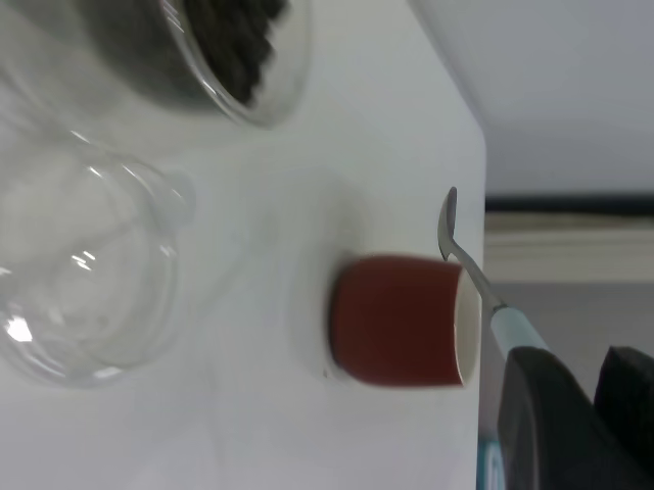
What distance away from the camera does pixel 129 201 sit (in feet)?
0.829

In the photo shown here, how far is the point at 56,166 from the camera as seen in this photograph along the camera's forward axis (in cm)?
22.0

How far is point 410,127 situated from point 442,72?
0.145 meters

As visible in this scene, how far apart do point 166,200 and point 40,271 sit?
0.070 m

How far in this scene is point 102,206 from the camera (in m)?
0.240

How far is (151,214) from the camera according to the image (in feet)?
0.867

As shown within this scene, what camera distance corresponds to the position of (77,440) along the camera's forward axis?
0.754ft

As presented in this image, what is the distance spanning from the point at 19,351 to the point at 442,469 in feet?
1.935

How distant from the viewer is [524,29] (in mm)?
665

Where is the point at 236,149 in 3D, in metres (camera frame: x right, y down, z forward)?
(-0.050, -0.053, 0.323)

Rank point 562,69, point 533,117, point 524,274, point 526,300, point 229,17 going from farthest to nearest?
point 526,300 → point 524,274 → point 533,117 → point 562,69 → point 229,17

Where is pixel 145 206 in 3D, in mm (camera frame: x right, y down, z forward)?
(-78, -19, 261)

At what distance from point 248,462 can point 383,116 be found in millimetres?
312

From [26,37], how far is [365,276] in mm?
263

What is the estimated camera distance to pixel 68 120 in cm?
22.5

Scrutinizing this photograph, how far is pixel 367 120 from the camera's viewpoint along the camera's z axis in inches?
19.52

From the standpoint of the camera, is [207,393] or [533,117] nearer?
[207,393]

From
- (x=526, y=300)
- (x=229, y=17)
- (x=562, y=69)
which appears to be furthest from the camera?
(x=526, y=300)

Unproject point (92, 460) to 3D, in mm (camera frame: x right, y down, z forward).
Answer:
(-90, 78, 237)

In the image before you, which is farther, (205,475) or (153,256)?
(205,475)

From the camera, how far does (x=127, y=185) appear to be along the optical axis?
25.1 cm

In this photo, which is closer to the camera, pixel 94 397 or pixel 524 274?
pixel 94 397

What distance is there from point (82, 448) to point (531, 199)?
1.215 meters
